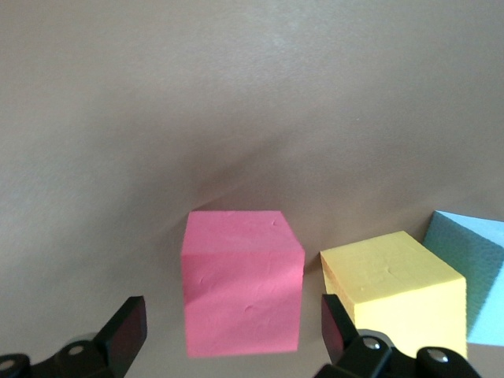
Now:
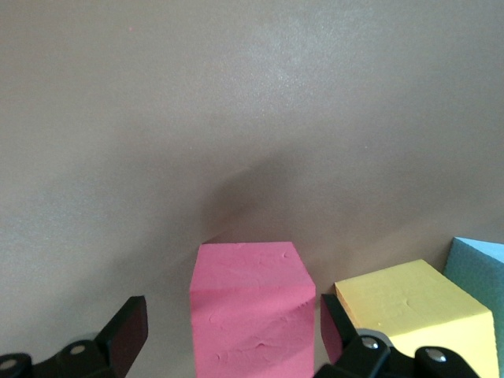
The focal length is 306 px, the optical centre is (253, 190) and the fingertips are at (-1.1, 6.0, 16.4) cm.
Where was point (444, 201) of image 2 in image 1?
[428, 175]
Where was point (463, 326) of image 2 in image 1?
[439, 291]
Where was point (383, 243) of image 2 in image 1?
[368, 214]
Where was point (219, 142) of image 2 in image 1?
[211, 108]
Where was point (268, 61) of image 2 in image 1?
[265, 24]
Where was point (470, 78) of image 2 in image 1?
[463, 53]
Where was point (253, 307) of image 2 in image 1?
[243, 270]
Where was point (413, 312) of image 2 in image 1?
[394, 278]
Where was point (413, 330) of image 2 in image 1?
[393, 294]
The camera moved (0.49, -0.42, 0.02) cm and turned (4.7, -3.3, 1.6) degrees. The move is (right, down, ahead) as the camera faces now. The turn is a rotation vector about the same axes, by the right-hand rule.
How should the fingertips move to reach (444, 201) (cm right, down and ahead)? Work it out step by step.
Same point in image 1: (428, 175)
Lens distortion: small
With the camera's turn undone = (428, 175) rotated by (-4.7, 3.3, -1.6) degrees = (452, 195)
Parallax in x = 452 − 444 = 8 px, too small to triangulate
Depth by eye ≈ 19.6 cm
Right of the camera ≈ 12.4 cm
Down from the camera ≈ 0.7 cm
Offset = (right, down, depth) − fingertips = (12.4, 0.7, 19.6) − (-1.1, 6.0, 16.4) = (13.5, -5.3, 3.2) cm
Between the fingers? no
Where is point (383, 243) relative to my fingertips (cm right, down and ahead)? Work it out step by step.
Same point in image 1: (368, 214)
Lens distortion: small
With the camera's turn undone = (368, 214) rotated by (-4.7, 3.3, -1.6) degrees = (391, 237)
Parallax in x = 391 − 383 = 8 px, too small to triangulate
Depth by eye ≈ 20.1 cm
Right of the camera = (x − centre x) × depth / focal length = (383 − 253) × 20.1 / 306 = 8.5 cm
Down from the camera = (y − centre y) × depth / focal length = (243 − 190) × 20.1 / 306 = 3.5 cm
Offset = (right, down, depth) − fingertips = (8.5, 3.5, 20.1) − (-1.1, 6.0, 16.4) = (9.6, -2.5, 3.7) cm
Between the fingers? no
